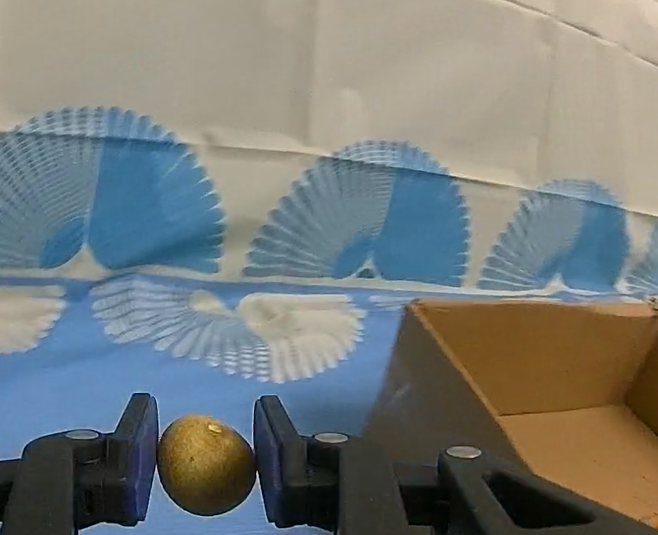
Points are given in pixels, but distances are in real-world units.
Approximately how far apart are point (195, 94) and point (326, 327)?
9.81 inches

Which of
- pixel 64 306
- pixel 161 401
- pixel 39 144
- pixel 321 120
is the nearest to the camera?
pixel 161 401

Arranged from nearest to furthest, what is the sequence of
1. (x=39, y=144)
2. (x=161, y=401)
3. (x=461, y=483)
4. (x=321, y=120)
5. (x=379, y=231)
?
(x=461, y=483)
(x=161, y=401)
(x=39, y=144)
(x=321, y=120)
(x=379, y=231)

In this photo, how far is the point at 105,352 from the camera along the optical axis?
18.91 inches

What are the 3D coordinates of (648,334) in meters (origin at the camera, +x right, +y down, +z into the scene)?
(0.287, 0.058, 0.488)

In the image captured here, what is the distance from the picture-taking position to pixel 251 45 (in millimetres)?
551

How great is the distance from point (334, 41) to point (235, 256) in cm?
23.7

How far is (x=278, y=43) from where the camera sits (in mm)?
561

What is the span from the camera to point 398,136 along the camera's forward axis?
636 mm

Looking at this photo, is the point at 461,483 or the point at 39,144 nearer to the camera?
the point at 461,483

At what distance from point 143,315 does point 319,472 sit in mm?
467

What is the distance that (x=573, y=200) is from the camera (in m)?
0.76

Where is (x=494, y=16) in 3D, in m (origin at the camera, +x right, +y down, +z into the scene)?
(0.204, -0.287, 0.656)

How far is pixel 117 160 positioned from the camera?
52.4 cm

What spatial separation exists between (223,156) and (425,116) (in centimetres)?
22.7

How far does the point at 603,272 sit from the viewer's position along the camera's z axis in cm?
81.9

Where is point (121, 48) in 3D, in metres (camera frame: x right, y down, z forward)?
(-0.180, -0.198, 0.501)

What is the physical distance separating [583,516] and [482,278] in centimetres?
67.8

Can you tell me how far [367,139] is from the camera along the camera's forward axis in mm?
622

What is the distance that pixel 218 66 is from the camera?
1.781 feet

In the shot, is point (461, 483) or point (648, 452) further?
point (648, 452)

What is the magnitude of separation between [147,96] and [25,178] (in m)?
0.13
